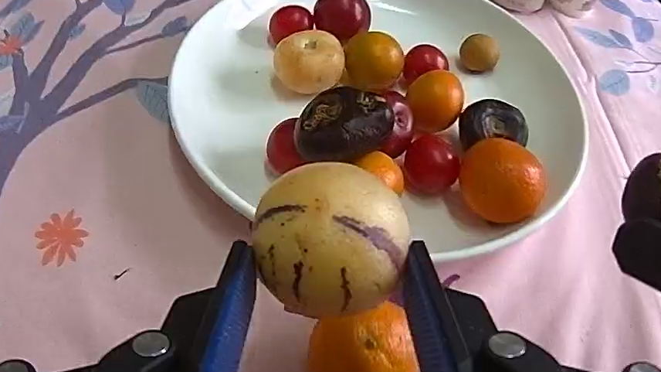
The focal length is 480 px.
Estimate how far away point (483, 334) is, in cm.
8.2
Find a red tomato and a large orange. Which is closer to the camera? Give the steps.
Red tomato: pixel (434, 164), depth: about 24.0 cm
Large orange: pixel (503, 182), depth: about 21.8 cm
Compare the depths: 21.8 < 24.0
Closer to the camera: large orange
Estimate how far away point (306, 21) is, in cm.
31.9
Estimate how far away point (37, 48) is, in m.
0.325
